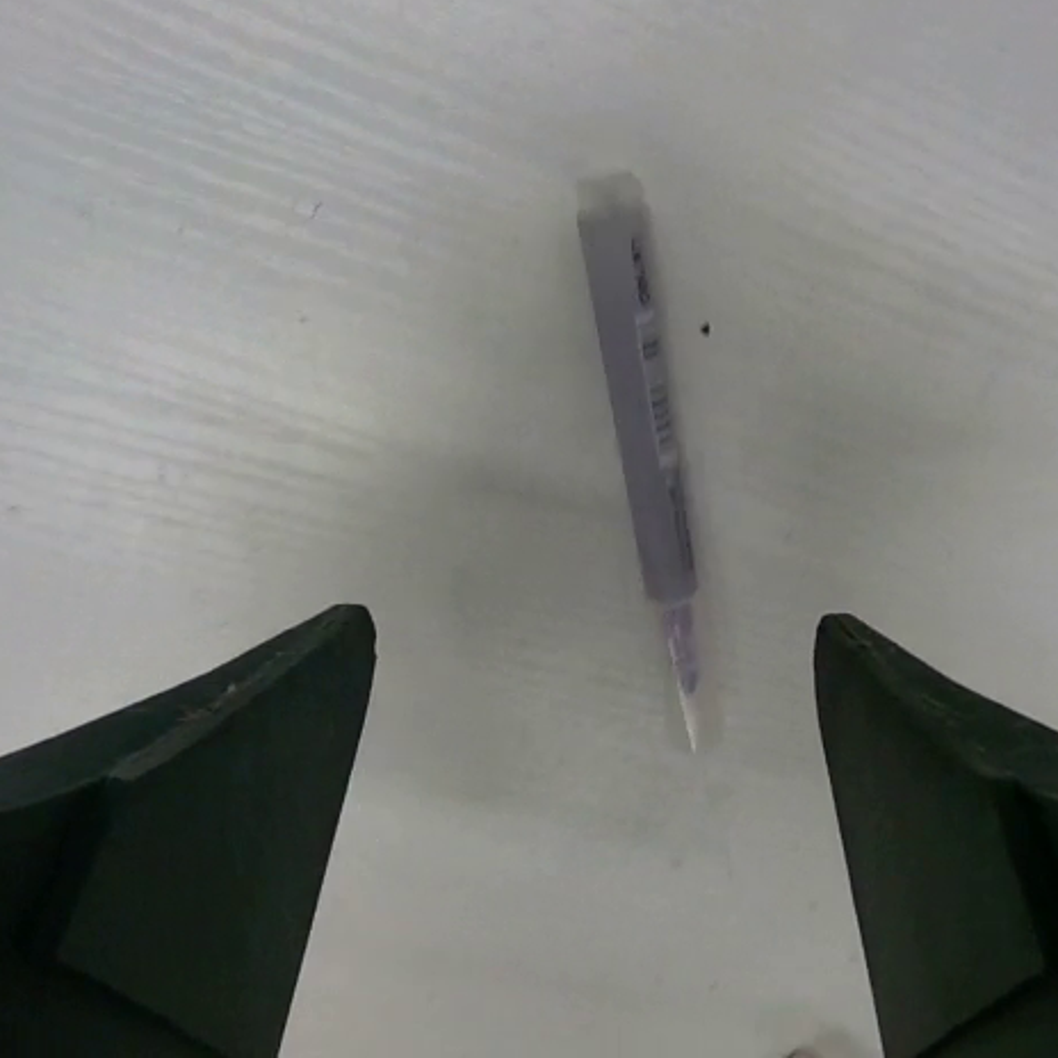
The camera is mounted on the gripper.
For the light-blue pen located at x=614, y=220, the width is 0.4 inches.
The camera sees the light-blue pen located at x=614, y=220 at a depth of 5.9 inches.
